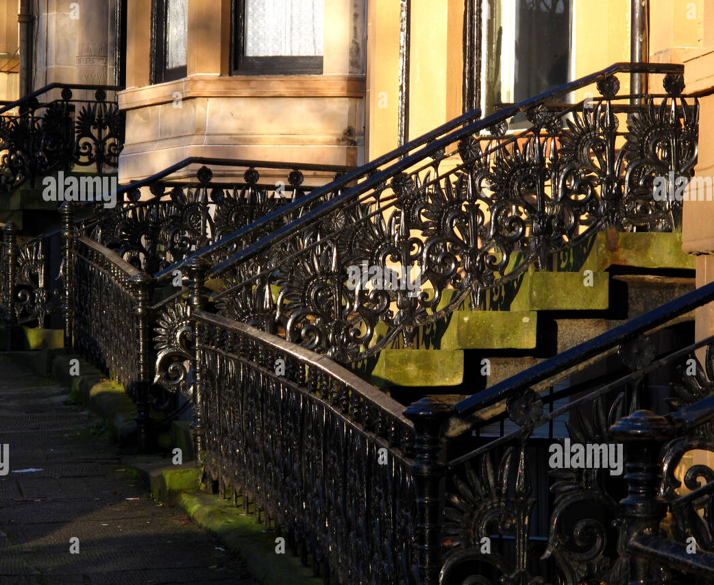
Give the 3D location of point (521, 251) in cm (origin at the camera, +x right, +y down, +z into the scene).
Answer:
(110, -28, 1680)

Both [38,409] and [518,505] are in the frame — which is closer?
[518,505]

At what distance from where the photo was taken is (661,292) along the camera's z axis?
53.0ft

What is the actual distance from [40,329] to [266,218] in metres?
6.78

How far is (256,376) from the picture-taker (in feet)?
45.0

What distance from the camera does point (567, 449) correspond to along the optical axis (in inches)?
440

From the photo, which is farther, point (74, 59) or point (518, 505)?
point (74, 59)

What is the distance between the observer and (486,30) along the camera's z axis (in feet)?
74.3

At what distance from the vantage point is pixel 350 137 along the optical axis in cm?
2809

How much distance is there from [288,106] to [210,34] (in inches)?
67.7

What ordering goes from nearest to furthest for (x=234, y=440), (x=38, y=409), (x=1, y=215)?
(x=234, y=440), (x=38, y=409), (x=1, y=215)

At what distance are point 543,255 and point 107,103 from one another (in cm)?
2003

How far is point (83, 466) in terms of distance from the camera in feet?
58.3

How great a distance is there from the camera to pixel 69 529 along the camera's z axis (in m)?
14.5

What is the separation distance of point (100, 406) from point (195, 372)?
4144 millimetres

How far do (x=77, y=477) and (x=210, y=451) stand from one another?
1697 millimetres

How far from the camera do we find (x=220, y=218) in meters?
24.8

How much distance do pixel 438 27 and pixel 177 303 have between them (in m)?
5.57

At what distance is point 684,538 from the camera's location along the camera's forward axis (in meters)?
8.20

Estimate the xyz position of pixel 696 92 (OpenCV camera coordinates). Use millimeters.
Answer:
(1896, -1115, 13950)

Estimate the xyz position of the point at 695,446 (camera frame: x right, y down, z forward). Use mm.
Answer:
(1260, 573, 9303)

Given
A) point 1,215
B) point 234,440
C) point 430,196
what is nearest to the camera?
point 234,440

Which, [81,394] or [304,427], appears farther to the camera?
[81,394]
